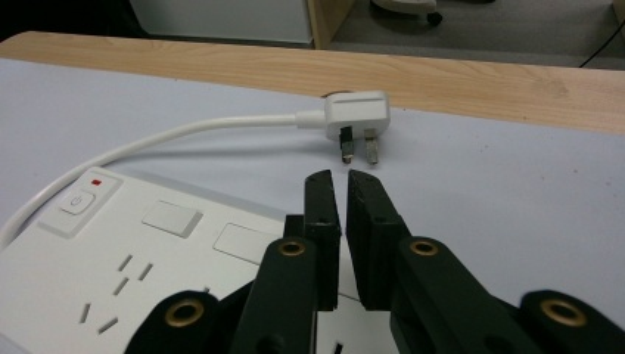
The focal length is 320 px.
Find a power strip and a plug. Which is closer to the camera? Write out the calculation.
Power strip: pixel (128, 244), depth ≈ 14.9 cm
Plug: pixel (357, 109), depth ≈ 17.4 cm
Compare the depths: 14.9 < 17.4
Answer: power strip
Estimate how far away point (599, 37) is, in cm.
129.4
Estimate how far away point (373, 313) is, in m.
0.114
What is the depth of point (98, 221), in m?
0.160
